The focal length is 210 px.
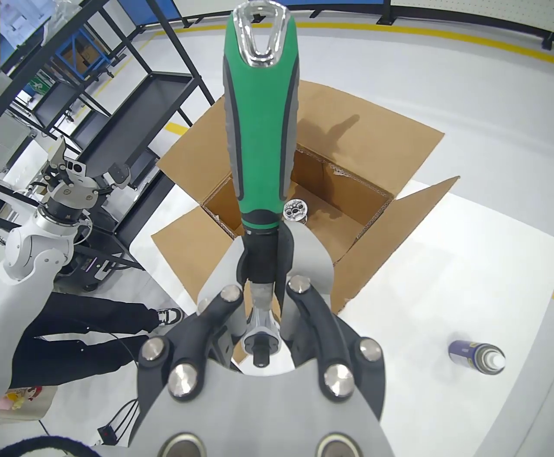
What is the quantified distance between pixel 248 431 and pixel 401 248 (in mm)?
491

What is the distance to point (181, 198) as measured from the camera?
2.359 feet

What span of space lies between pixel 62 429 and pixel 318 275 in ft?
7.117

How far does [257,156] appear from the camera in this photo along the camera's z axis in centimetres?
8.6

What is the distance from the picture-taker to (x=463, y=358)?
31.5 centimetres

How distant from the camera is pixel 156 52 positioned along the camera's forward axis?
2.637 m

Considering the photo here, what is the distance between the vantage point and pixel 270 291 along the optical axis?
0.411ft

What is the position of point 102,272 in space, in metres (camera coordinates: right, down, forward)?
(-1.220, 0.336, 1.487)

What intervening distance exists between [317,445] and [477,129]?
5.705 feet

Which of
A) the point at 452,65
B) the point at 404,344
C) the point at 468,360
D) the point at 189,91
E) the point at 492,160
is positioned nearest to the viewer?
the point at 468,360

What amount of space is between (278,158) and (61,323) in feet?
3.634

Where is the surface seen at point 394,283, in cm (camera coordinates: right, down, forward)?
(25.8, 11.9, 42.4)

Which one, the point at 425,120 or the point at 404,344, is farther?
the point at 425,120

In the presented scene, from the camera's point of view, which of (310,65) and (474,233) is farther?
(310,65)

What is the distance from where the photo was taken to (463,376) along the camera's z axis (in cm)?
33.3

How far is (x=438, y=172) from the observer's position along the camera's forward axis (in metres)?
1.105

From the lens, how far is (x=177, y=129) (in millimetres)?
1974
